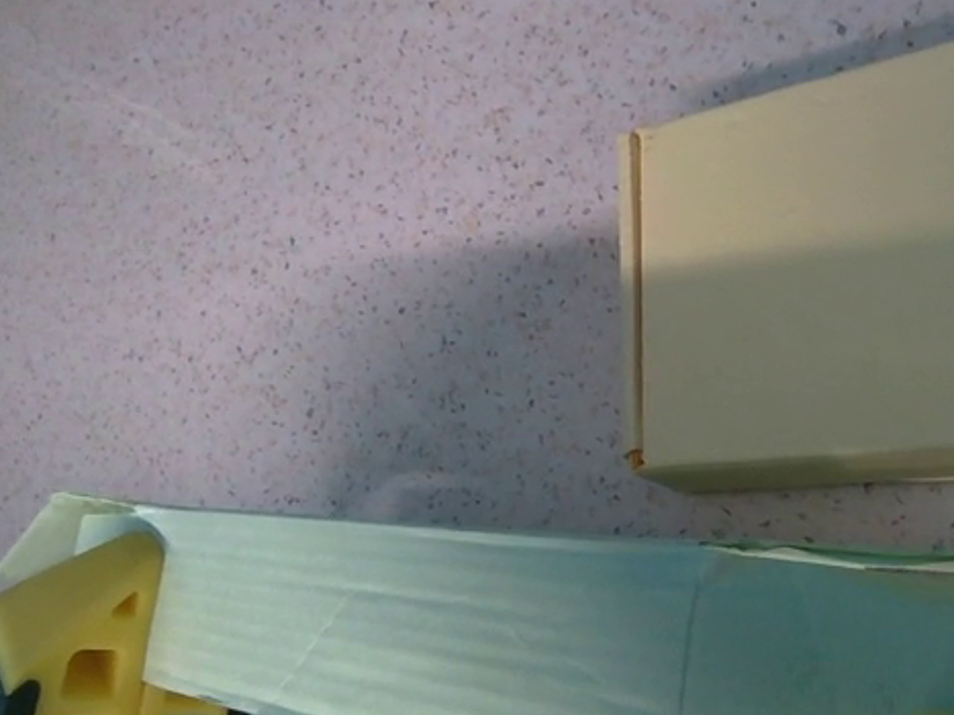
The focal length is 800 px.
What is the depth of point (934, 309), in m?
0.190
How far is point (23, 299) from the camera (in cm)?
48.5
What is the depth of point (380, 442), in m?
0.327
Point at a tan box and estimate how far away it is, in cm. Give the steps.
Position in the image: (920, 264)
Edge pixels: (904, 57), (927, 477)
Size in the image = √((927 - 904)² + (477 - 57)²) = 421 px
Actual size ≈ 10.7 cm
Distance from the camera = focal length · actual size / size in the image = 800 · 10.7 / 421 = 20.3 cm
